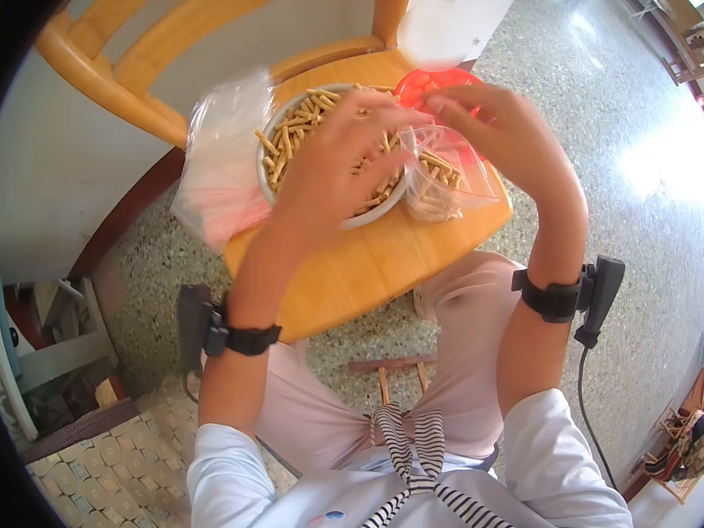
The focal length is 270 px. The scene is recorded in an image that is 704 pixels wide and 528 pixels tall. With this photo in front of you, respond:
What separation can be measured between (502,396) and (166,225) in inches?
40.93

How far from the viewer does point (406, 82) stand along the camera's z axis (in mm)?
306

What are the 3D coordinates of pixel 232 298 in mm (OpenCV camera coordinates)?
(-103, 29, 215)

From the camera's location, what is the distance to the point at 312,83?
0.356m

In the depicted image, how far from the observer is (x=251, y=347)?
216 millimetres

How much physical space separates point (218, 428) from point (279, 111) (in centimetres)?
36.5

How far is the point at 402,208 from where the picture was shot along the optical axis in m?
0.351

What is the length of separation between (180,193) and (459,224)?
0.416 metres

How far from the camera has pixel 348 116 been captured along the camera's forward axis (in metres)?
0.166

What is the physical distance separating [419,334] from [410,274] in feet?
1.603

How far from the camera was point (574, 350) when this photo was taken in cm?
76.1

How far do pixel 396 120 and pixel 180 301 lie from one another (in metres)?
0.206

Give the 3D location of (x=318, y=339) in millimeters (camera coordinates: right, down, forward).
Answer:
(-105, 229, 806)

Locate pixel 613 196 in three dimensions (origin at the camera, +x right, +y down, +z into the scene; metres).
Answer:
(1.103, -0.295, 0.716)

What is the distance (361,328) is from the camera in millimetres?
796

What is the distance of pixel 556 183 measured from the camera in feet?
0.455

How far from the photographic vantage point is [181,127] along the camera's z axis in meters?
0.311
